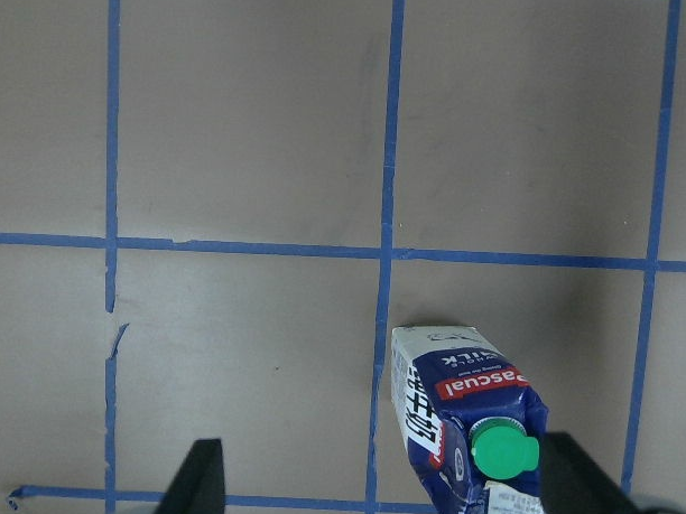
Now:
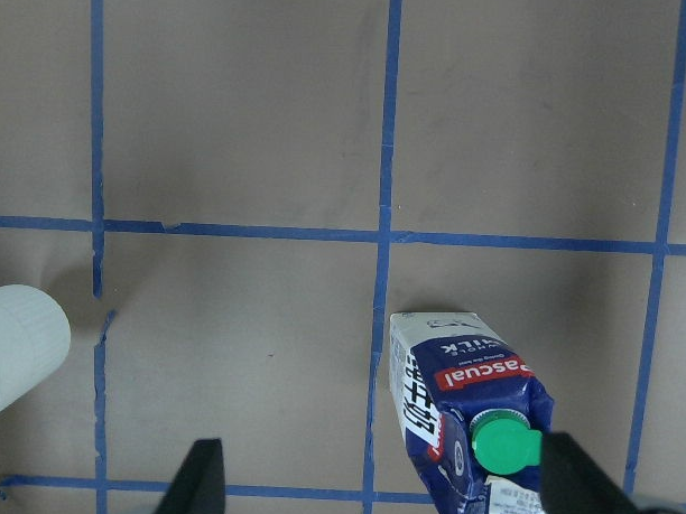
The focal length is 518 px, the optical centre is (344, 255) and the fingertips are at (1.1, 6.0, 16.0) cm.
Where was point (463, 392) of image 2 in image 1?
[463, 401]
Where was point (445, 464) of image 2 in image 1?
[446, 470]
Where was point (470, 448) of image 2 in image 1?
[470, 455]
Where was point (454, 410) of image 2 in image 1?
[454, 418]
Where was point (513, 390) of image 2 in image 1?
[511, 399]
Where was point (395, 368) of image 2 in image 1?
[397, 380]
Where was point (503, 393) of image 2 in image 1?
[501, 402]
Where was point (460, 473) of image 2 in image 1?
[460, 478]
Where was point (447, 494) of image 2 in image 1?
[448, 499]
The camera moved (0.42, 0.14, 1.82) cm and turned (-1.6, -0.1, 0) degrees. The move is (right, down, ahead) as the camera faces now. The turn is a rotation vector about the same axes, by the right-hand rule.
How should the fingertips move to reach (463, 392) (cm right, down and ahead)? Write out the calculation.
Match in image 1: (463, 401)
Lens distortion: small
With the camera's turn undone = (463, 401) rotated by (1.6, 0.1, 0) degrees = (463, 386)
Disparity in y = 386 - 392 = -6 px, too small to triangulate
Estimated depth ≈ 28.0 cm
Right of the camera = (x - centre x) · depth / focal length = (463 - 344) · 28.0 / 518 = 6.4 cm
Down from the camera = (y - centre y) · depth / focal length = (392 - 255) · 28.0 / 518 = 7.4 cm
From the fingertips = (right, down, depth) - fingertips = (6.4, 7.4, 28.0) - (1.1, 6.0, 16.0) = (5.3, 1.4, 12.0) cm
Between the fingers? no
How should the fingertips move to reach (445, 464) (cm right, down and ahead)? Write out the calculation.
Match in image 1: (446, 470)
Lens distortion: small, but there's too little parallax to triangulate reliably
Estimated depth ≈ 29.8 cm
Right of the camera = (x - centre x) · depth / focal length = (445 - 344) · 29.8 / 518 = 5.8 cm
Down from the camera = (y - centre y) · depth / focal length = (464 - 255) · 29.8 / 518 = 12.0 cm
From the fingertips = (right, down, depth) - fingertips = (5.8, 12.0, 29.8) - (1.1, 6.0, 16.0) = (4.7, 6.0, 13.8) cm
Between the fingers? no
